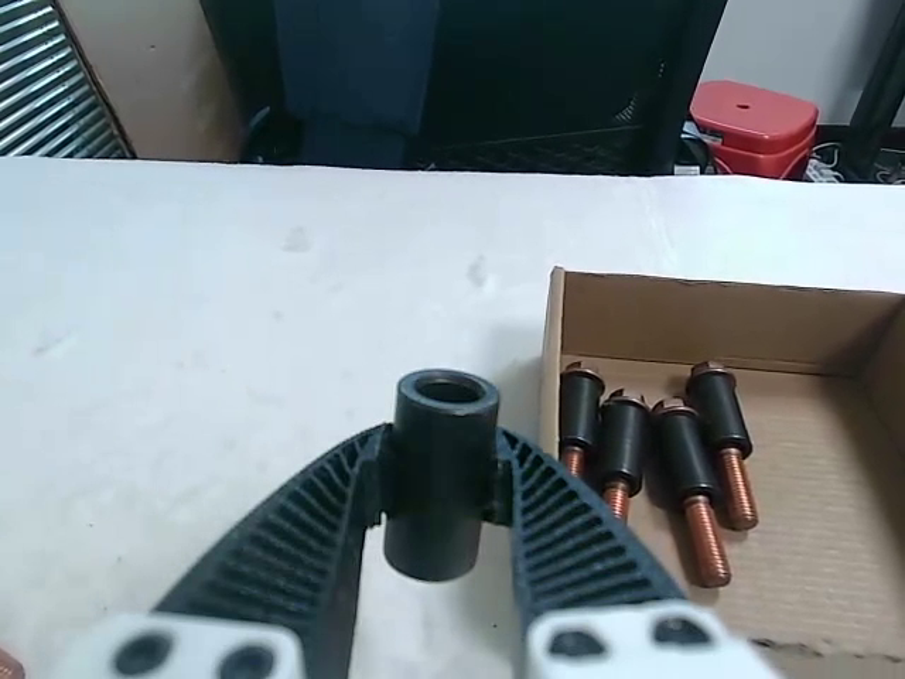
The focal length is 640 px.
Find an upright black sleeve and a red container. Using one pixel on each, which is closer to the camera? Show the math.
Upright black sleeve: at (441, 423), depth ≈ 12.1 cm
Red container: at (757, 122), depth ≈ 124.5 cm
Depths: 12.1 < 124.5
Closer: upright black sleeve
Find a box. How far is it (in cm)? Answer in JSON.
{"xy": [707, 317], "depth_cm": 27.7}
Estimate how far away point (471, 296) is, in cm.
34.0
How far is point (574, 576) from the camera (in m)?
0.090
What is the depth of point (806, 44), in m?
1.851
